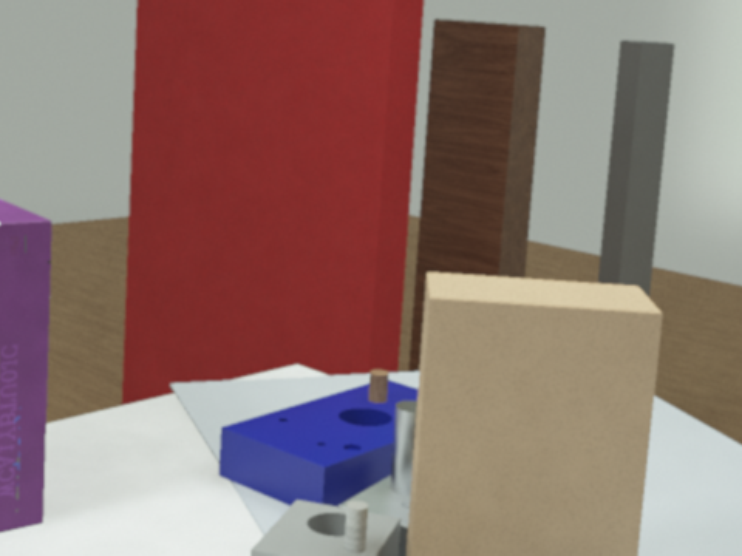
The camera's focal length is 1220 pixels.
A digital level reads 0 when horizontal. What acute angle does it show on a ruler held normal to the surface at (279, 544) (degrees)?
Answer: 90
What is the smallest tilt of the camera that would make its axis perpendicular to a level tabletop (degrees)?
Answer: 77
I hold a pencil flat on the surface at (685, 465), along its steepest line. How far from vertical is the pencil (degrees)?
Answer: 90
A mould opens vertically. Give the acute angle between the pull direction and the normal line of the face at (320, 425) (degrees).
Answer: 0
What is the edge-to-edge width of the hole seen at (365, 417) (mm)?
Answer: 40
